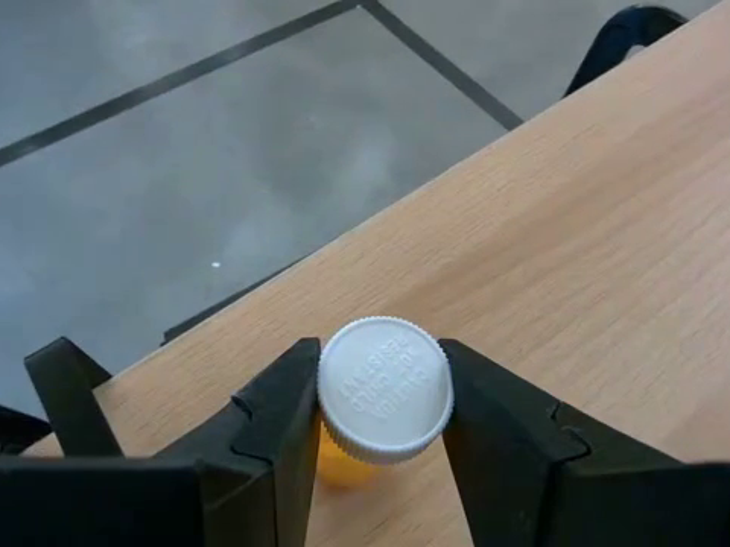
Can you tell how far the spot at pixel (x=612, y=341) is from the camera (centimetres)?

It's 16.5 centimetres away.

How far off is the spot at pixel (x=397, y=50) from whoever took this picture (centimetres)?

Maybe 171.4 centimetres.

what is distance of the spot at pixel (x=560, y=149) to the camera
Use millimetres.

Looks like 207 millimetres.

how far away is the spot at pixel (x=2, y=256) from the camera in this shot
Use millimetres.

Around 1259 millimetres.

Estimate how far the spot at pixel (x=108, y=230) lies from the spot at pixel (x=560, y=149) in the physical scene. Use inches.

Roughly 53.2 inches.

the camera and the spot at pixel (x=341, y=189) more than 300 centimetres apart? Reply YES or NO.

NO

